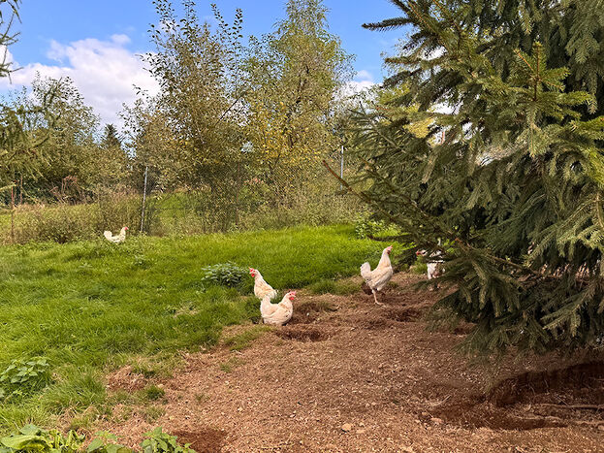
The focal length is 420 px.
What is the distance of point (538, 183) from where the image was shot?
8.10 ft

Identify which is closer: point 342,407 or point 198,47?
point 342,407

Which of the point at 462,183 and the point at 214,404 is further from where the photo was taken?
the point at 214,404

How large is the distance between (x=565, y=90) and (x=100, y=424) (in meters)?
3.70

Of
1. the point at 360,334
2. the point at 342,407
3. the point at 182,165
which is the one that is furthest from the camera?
the point at 182,165

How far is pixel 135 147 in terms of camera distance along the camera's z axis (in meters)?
14.7

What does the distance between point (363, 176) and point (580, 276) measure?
1.51 meters

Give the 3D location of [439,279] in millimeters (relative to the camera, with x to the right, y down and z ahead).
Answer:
(777, 301, 2414)

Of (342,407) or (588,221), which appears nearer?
(588,221)

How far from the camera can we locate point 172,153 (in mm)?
11385

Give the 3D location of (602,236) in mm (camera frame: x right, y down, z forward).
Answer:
(1195, 38, 1714)

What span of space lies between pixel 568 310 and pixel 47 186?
21633 millimetres

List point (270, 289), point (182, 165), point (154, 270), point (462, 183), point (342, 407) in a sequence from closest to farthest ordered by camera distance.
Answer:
point (462, 183), point (342, 407), point (270, 289), point (154, 270), point (182, 165)

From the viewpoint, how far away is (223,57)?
11.6m

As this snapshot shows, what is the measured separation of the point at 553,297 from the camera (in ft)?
8.40

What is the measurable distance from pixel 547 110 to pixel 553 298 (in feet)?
4.20

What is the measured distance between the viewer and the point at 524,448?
2195 millimetres

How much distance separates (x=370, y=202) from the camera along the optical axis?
2332 millimetres

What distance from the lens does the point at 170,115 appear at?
11.2 metres

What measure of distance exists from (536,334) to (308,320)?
2.76m

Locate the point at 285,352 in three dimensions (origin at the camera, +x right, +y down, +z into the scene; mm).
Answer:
(-155, 1170, 3927)

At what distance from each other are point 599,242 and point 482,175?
66 centimetres

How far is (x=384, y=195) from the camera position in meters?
2.69
